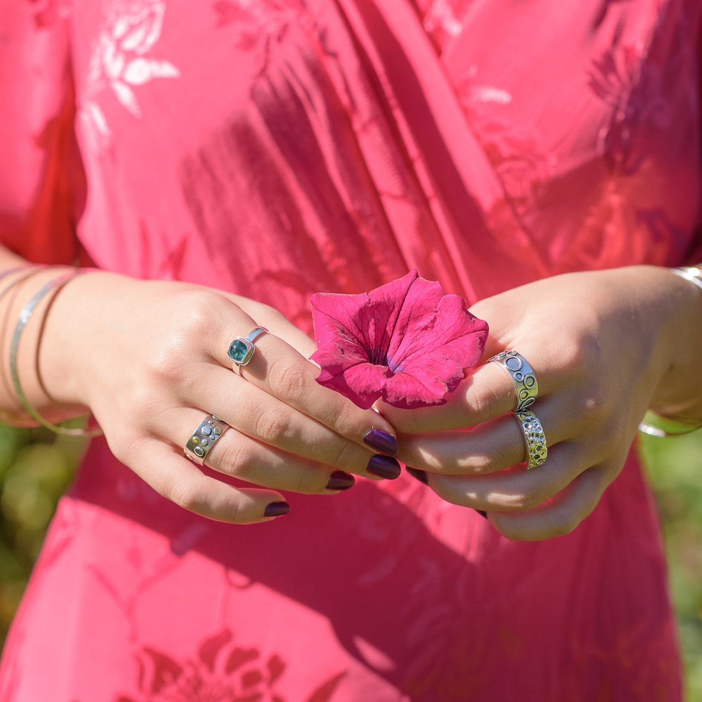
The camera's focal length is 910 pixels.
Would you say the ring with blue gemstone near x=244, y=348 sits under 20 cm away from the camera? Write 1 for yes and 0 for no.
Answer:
0
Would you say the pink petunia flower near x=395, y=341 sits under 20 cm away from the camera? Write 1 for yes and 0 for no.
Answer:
0
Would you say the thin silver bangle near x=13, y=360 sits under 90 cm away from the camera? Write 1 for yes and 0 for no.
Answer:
1
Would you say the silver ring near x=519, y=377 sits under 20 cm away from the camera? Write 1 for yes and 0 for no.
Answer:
0
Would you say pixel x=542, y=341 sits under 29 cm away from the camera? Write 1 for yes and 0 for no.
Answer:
0
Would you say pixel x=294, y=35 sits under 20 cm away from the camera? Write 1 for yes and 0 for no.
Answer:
0
